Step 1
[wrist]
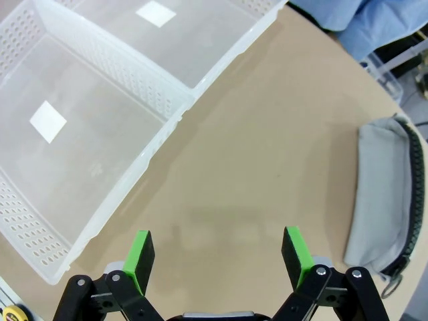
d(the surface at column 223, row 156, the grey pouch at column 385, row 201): 219 millimetres
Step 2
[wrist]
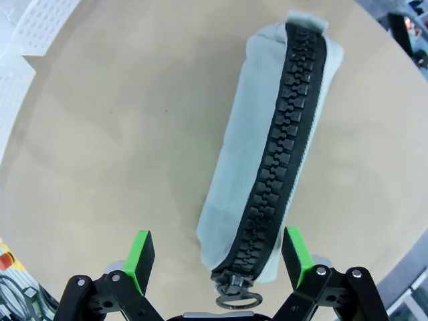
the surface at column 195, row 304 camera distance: 269 millimetres
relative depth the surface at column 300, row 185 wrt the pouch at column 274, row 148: 93 millimetres
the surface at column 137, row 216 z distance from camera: 253 millimetres
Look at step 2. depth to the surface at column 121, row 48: 220 millimetres
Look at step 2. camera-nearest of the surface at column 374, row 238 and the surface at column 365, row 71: the surface at column 365, row 71
